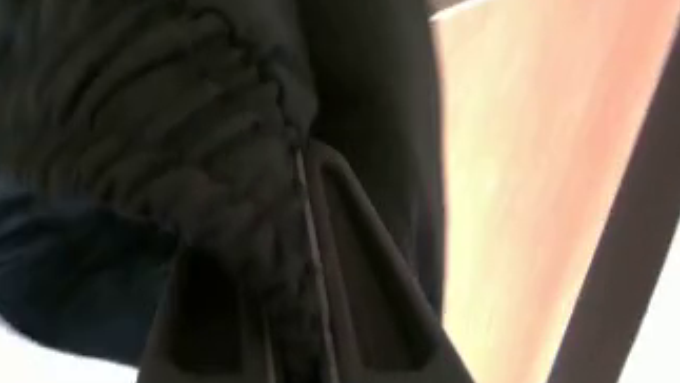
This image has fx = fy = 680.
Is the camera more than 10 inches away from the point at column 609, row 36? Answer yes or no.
yes

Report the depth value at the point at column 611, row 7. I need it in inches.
26

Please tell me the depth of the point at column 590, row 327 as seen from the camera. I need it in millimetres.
723

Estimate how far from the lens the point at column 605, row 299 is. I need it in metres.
0.71

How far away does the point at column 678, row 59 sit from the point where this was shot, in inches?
27

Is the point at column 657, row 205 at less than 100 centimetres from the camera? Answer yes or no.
yes

